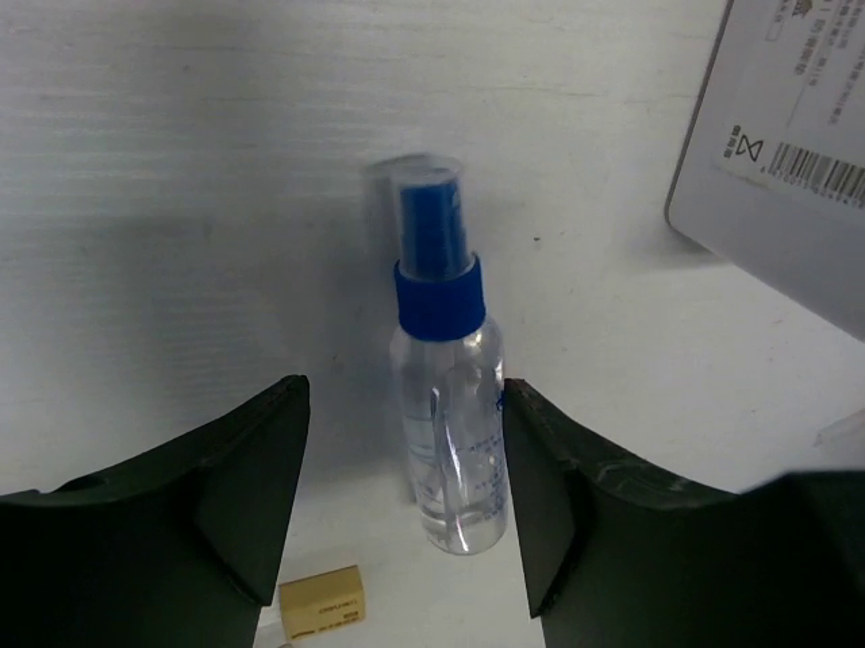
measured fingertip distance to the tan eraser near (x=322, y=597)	11 cm
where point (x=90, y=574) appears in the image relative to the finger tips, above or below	below
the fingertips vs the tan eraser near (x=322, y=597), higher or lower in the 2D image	higher
